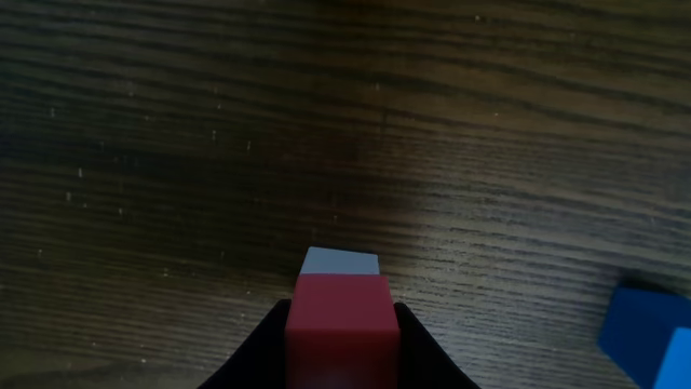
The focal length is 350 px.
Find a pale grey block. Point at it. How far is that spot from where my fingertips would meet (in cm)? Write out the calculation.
Where the fingertips would meet: at (338, 325), depth ≈ 9.6 cm
Pale grey block: at (340, 260), depth ≈ 12.0 cm
Forward = object depth − fingertip depth = 12.0 − 9.6 = 2.4 cm
Right of the fingertips ≈ 0.1 cm
Down from the fingertips ≈ -1.3 cm
Straight-line distance = √(forward² + right² + down²) = √(2.4² + 0.1² + (-1.3)²) = 2.7 cm
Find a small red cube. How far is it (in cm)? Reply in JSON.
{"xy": [339, 337], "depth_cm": 7.5}
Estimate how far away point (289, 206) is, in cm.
13.0
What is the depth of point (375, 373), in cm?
7.7
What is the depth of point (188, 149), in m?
0.127
